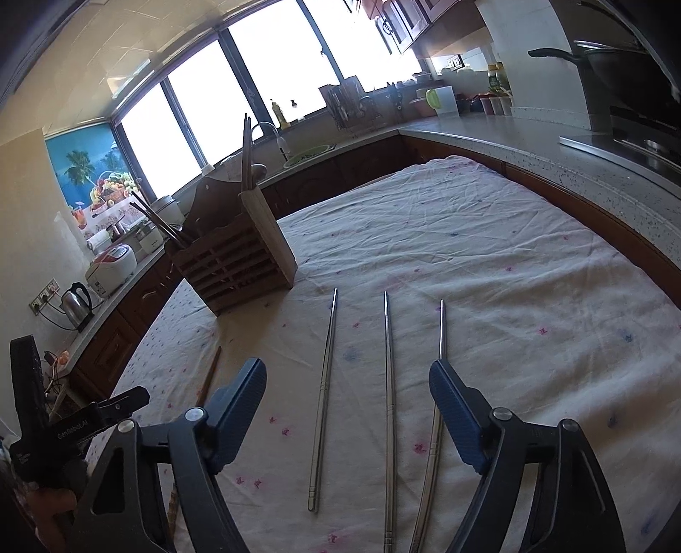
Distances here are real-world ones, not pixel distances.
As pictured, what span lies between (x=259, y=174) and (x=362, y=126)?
1.445 meters

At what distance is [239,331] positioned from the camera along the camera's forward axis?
1.006ft

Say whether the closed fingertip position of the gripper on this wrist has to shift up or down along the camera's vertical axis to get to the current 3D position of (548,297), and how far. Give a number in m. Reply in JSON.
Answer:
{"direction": "up", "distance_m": 0.032}

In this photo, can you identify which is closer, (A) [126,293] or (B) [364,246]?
(B) [364,246]

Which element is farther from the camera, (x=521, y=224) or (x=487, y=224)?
(x=487, y=224)

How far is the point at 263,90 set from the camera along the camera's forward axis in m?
1.518

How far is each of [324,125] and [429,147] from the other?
107.9cm

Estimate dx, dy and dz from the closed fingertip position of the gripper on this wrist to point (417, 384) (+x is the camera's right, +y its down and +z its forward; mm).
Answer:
(47, 27, 38)

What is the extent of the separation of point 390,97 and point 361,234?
149.8 centimetres

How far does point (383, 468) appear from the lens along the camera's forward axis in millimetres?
129

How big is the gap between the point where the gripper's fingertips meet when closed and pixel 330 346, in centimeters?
10.2

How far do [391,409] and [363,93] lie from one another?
1.769 meters

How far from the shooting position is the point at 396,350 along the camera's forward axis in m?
0.198

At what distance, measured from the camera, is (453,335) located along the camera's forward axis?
7.32 inches

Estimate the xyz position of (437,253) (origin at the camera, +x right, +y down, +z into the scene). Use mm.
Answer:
(100, -42, 274)

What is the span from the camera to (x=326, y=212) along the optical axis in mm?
530

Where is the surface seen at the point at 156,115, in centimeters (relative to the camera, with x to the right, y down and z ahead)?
(-171.1, -159.8, 147.8)

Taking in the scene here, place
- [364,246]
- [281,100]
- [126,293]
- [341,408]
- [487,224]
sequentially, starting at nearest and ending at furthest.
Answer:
[341,408], [487,224], [364,246], [126,293], [281,100]

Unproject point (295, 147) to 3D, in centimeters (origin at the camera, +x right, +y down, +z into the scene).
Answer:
(-35.8, -101.2, 161.9)

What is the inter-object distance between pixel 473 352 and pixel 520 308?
57mm

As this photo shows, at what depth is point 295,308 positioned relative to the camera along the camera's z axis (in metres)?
0.300

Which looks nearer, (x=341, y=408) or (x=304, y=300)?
(x=341, y=408)

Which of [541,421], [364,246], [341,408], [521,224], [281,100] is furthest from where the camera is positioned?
[281,100]

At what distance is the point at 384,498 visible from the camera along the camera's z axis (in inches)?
4.45

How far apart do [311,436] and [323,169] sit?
133.0 centimetres

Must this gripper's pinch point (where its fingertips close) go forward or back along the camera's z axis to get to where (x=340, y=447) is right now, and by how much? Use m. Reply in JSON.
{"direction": "forward", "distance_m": 0.021}

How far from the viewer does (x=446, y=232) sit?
30.2 centimetres
